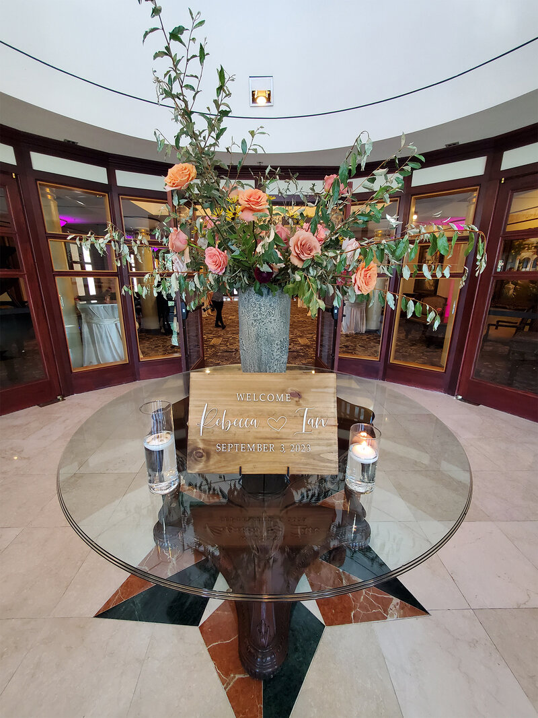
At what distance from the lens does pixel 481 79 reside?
6.68 ft

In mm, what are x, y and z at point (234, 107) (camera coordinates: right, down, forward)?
(-301, -2184, 2557)

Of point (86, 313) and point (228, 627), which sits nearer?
point (228, 627)

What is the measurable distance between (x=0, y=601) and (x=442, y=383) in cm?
388

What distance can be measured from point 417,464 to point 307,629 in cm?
79

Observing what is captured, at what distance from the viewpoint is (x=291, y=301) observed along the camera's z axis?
3.56ft

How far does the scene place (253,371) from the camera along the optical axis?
111cm

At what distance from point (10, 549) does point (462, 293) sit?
4113mm

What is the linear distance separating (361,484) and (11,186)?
3727 millimetres

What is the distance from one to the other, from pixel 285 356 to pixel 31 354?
10.3 feet

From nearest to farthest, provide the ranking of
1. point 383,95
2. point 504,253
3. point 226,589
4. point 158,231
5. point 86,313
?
point 226,589 → point 158,231 → point 383,95 → point 504,253 → point 86,313

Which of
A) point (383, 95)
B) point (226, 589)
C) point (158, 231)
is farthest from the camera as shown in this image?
point (383, 95)

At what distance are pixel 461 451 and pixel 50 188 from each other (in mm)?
4044

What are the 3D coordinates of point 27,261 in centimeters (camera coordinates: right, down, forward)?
(-234, -94, 285)

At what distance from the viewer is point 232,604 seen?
1257mm

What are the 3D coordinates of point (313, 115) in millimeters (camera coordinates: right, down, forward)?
(399, -2172, 2627)

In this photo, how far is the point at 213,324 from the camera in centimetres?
720

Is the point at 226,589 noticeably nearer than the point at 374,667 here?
Yes

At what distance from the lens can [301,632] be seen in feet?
3.81

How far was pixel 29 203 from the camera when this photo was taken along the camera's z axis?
110 inches

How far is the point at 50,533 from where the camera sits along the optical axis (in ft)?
5.15

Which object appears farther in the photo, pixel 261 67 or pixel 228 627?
pixel 261 67

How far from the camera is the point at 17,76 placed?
1.96 m
